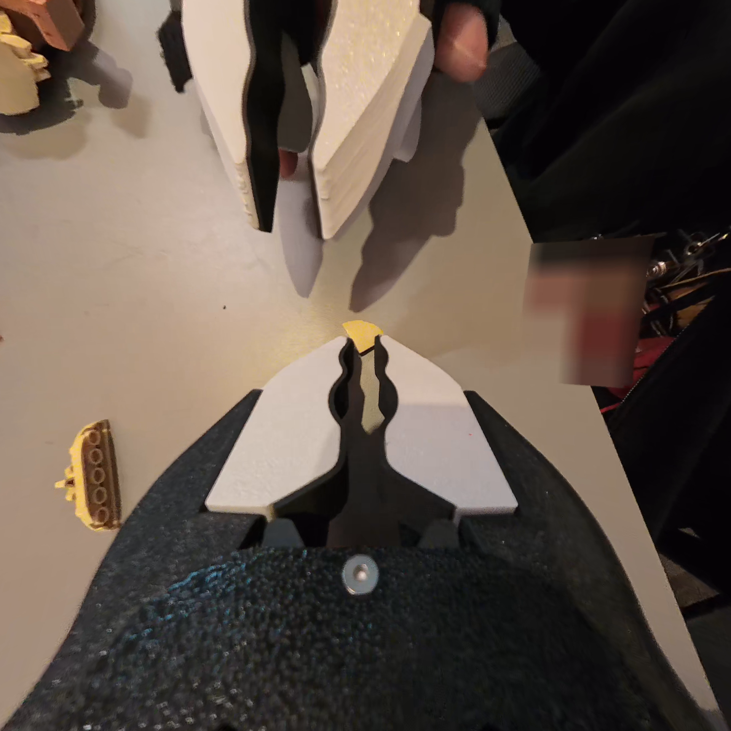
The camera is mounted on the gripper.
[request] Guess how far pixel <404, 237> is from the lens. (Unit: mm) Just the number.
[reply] 160
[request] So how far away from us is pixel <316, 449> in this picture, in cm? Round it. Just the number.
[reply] 8
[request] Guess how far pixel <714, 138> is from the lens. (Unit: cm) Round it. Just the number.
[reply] 13
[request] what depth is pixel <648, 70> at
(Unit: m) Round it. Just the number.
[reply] 0.15
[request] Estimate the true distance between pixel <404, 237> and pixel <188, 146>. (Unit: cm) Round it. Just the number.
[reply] 13
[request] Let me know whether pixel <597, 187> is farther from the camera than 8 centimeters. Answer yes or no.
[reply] yes
